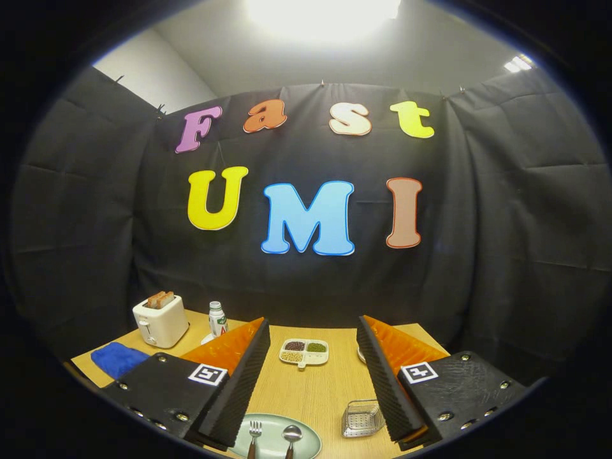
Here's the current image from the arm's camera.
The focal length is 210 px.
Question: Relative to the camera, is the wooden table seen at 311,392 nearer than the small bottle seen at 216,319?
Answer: yes

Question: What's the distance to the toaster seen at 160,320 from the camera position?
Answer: 46.1 centimeters

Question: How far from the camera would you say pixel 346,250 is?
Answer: 74.7 centimeters

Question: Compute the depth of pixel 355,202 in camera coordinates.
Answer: 76.1 centimeters

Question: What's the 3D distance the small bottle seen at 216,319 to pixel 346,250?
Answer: 52.1 centimeters

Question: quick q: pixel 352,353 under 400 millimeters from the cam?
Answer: no

